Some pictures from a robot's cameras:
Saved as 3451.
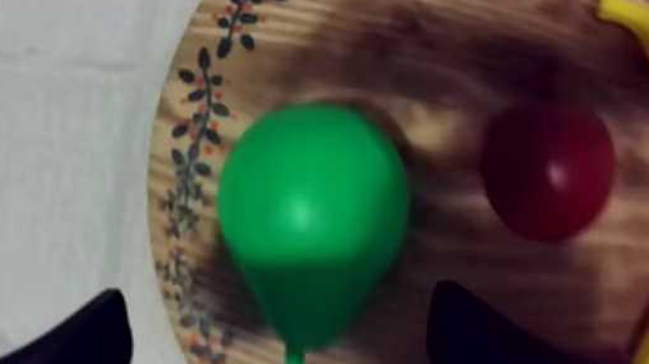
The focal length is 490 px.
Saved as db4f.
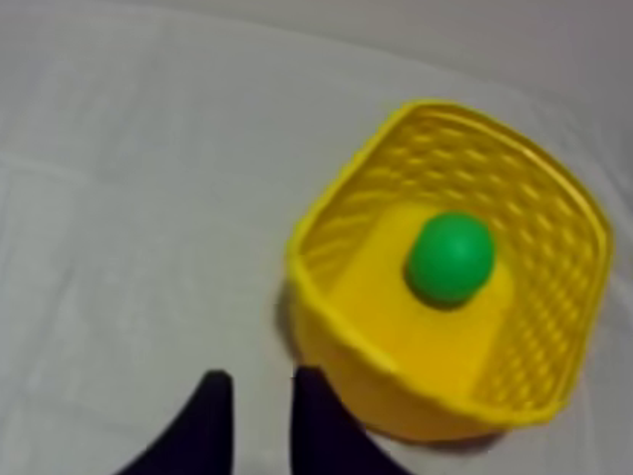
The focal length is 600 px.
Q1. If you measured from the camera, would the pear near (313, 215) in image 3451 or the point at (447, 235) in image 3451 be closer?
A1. The pear near (313, 215) in image 3451

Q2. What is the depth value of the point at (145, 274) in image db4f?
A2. 39.2 centimeters

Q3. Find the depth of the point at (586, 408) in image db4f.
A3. 40.4 centimeters

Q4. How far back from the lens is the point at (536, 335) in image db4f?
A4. 38.5 centimeters

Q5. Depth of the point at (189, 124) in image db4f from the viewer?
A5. 47.1 centimeters

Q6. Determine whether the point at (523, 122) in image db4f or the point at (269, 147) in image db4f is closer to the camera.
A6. The point at (269, 147) in image db4f

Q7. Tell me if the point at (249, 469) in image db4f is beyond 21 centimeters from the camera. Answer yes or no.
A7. Yes

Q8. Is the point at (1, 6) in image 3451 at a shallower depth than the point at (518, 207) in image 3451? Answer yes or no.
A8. No

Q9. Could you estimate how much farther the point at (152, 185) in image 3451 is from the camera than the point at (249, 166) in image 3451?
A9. 5.0 centimeters

